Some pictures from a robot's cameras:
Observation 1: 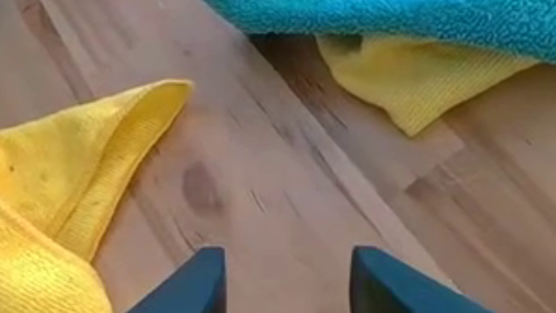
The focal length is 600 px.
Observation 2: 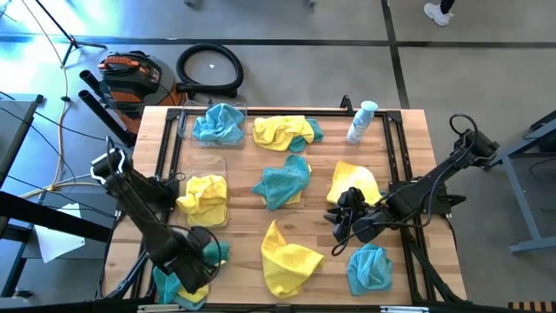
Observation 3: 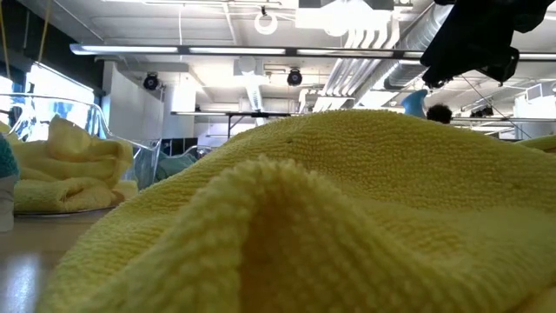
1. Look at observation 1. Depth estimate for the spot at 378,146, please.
Around 28.2 centimeters.
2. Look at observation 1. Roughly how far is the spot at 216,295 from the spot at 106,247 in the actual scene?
Around 21.8 centimeters.
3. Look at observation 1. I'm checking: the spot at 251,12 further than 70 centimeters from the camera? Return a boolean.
False
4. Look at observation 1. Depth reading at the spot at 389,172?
Around 27.5 centimeters.
